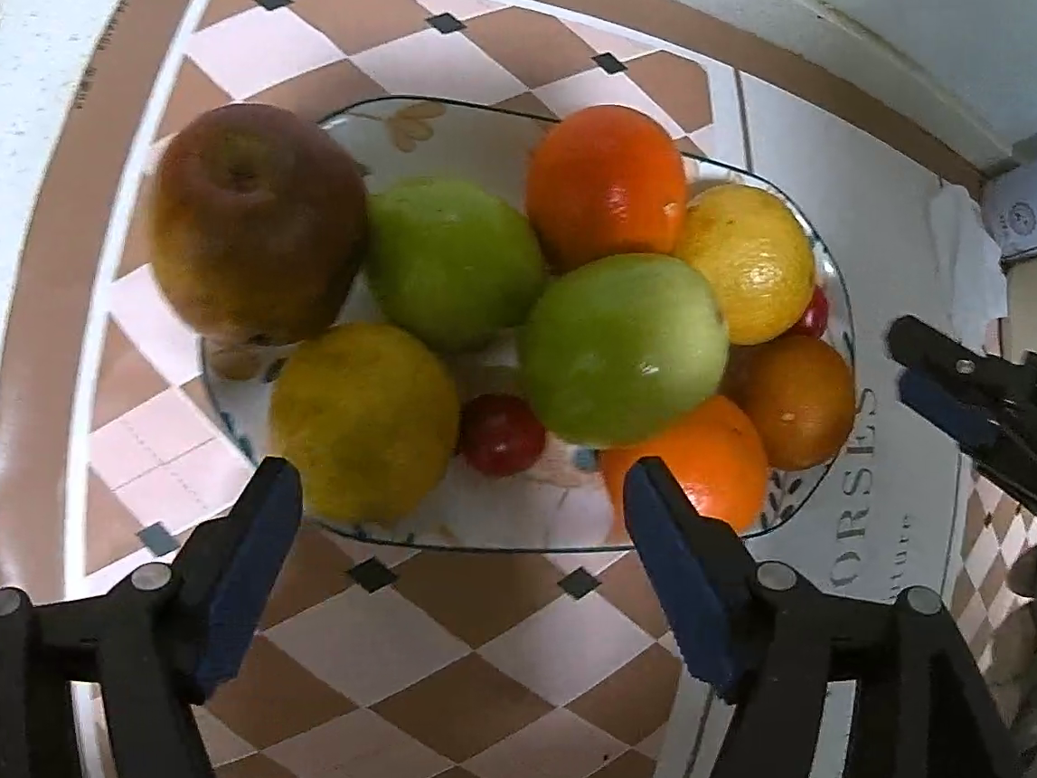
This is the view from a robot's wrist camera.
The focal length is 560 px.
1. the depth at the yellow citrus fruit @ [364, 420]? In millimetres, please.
137 mm
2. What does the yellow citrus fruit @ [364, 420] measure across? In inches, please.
2.1 in
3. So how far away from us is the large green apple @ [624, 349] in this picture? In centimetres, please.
13.3 cm
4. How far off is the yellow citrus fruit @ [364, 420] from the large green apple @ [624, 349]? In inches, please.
2.6 in
